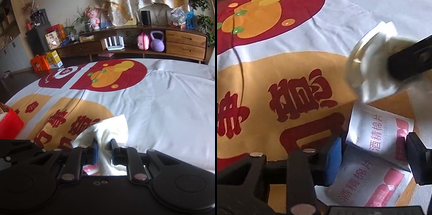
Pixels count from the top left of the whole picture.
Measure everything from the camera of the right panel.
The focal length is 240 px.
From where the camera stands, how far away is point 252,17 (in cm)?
33.9

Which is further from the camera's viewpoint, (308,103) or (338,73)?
(338,73)

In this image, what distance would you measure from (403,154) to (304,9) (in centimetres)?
27.3

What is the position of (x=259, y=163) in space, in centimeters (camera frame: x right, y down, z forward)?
(-2.7, 2.3, 9.5)

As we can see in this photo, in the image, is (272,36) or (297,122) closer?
(297,122)

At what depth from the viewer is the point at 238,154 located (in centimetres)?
17.6

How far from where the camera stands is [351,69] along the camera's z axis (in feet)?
0.516

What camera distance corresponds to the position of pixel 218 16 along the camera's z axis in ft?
1.200

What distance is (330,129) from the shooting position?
18.2 centimetres

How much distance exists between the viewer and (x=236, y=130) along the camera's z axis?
7.62 inches

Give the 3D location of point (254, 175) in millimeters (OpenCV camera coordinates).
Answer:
(-27, 25, 85)

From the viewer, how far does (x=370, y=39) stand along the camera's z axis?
153mm

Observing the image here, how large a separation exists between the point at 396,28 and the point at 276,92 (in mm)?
160

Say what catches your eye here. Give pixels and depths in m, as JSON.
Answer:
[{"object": "wipe packets", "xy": [376, 157], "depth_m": 0.142}]

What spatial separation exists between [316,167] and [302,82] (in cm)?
13.5

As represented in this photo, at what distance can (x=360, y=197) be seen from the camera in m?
0.131

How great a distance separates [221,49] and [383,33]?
22.5cm

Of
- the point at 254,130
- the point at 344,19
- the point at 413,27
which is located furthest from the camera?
the point at 344,19
